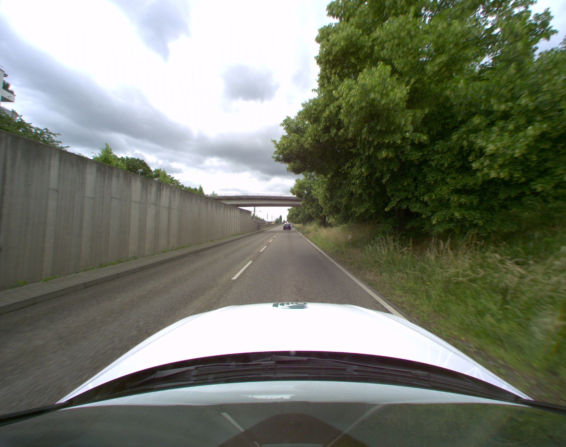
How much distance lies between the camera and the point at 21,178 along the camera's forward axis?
4.80 m

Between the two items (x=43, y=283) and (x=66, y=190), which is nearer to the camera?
(x=43, y=283)

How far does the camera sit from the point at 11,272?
4602 millimetres

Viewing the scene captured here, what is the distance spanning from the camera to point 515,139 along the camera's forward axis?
377 centimetres

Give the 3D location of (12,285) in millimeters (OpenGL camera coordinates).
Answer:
(-5990, -1352, -4617)

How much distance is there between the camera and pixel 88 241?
6393 mm

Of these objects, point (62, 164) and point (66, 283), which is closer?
point (66, 283)

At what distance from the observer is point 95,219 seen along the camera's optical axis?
21.6 feet

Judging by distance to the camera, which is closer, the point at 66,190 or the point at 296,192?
the point at 66,190

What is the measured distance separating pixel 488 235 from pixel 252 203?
34921mm

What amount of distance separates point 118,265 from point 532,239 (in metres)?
11.1

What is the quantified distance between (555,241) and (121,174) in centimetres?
1173

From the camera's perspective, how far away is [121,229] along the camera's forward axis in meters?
7.68

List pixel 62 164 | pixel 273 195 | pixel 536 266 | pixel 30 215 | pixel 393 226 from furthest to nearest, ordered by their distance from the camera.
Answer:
pixel 273 195
pixel 393 226
pixel 62 164
pixel 30 215
pixel 536 266

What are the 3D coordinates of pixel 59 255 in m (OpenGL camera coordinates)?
(-6.00, -0.87, -5.57)

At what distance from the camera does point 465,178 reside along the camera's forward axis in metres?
5.01

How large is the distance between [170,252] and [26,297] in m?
6.16

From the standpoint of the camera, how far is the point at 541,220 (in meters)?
5.06

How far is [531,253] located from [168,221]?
12.5m

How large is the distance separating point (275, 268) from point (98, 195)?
6083mm

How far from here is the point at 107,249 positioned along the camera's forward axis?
23.2ft

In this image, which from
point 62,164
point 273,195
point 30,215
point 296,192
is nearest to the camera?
point 30,215

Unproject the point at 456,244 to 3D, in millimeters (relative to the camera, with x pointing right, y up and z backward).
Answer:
(4743, -627, -5936)
